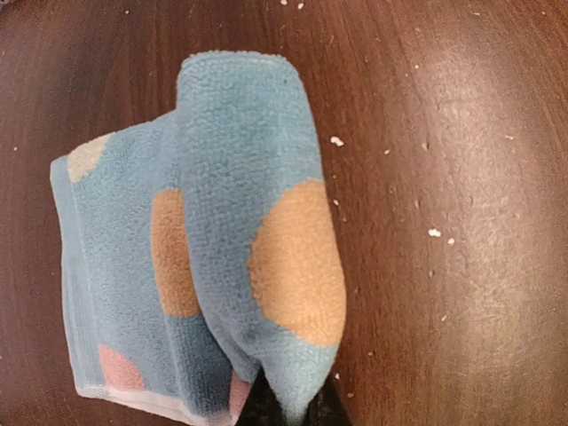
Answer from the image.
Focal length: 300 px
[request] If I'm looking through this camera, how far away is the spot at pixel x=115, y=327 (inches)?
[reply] 4 inches
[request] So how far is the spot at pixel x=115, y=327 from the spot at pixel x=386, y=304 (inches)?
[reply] 5 inches
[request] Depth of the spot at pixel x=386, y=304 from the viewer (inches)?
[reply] 4 inches
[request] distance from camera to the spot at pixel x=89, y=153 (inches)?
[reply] 4 inches
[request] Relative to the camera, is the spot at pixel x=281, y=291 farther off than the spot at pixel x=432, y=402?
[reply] no
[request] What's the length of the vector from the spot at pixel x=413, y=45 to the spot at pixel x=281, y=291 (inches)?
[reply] 4 inches
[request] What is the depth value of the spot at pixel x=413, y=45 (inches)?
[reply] 4 inches
